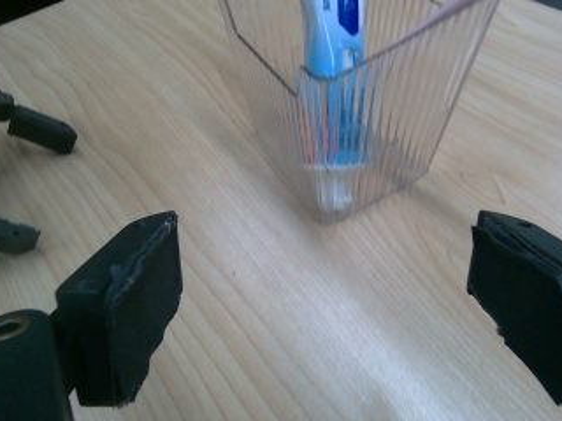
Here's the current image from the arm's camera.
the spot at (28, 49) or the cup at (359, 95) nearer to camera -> The cup at (359, 95) is nearer.
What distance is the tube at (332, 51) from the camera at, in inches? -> 7 inches or so.
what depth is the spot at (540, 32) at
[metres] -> About 0.31 metres from the camera.
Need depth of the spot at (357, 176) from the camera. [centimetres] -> Looks like 20 centimetres.
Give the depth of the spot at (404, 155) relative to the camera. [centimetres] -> The camera is 21 centimetres from the spot at (404, 155).
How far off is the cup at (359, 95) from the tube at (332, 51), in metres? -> ~0.05 metres
